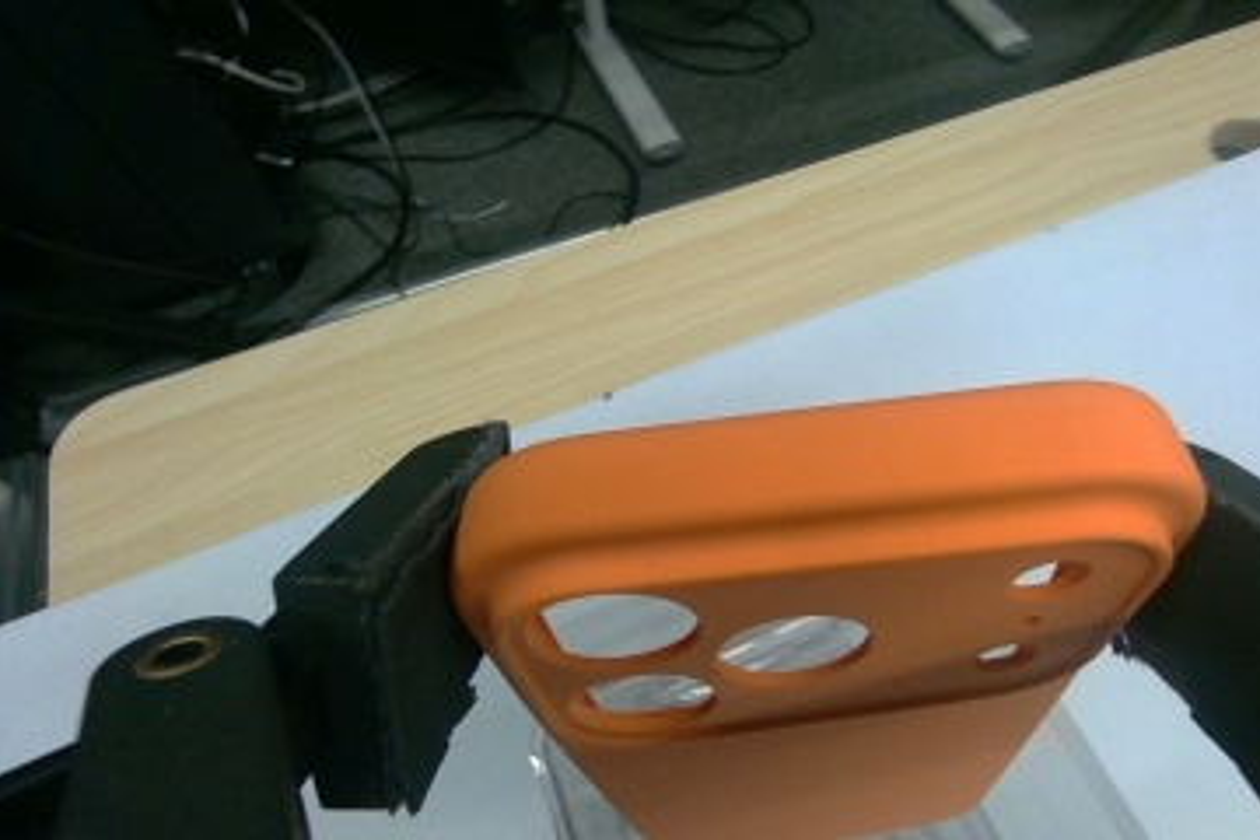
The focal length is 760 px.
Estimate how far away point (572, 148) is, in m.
1.353
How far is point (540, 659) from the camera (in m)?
0.075
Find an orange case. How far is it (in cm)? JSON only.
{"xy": [869, 516], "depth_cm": 6.7}
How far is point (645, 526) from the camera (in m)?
0.066
